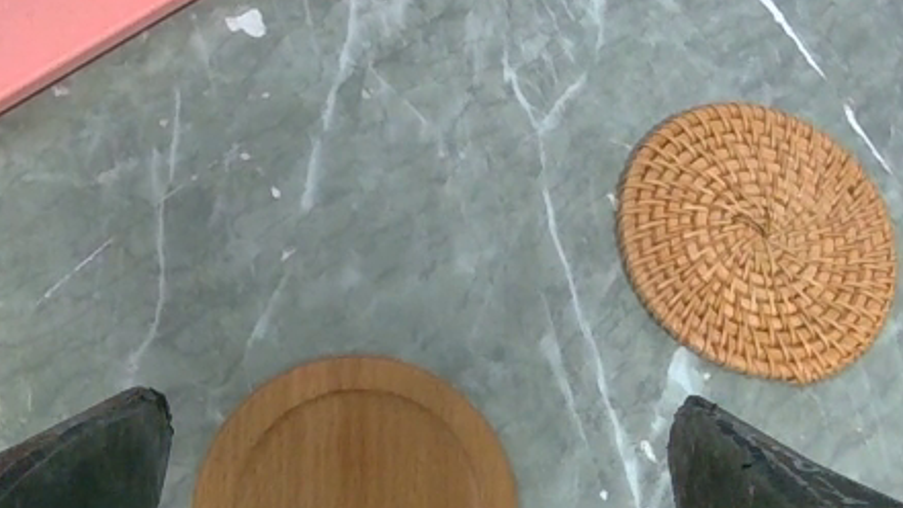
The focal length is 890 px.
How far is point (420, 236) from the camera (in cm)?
28.1
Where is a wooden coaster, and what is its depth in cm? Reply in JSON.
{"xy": [353, 496], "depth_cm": 24.8}
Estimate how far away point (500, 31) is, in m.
0.309
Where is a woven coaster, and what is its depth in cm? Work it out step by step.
Location: (750, 220)
Opposite edges: (619, 194), (893, 286)
Size in the image = sqrt((893 - 619)^2 + (286 - 194)^2) = 289 px
True size: about 9.9 cm
Distance from the camera = focal length * true size / size in the image = 890 * 9.9 / 289 = 30.5 cm
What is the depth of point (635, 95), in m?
0.310
